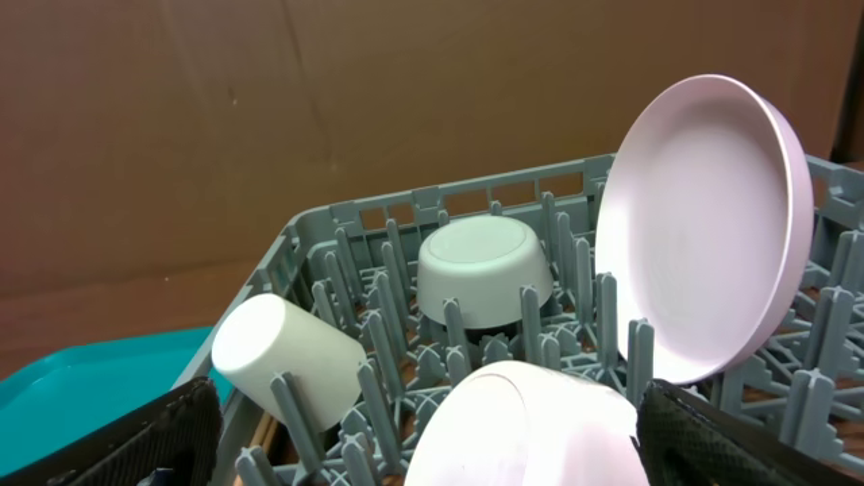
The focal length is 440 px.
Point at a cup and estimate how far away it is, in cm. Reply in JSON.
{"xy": [282, 354], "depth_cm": 27.2}
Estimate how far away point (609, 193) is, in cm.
34.8
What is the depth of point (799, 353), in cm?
29.6
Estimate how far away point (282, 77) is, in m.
0.55
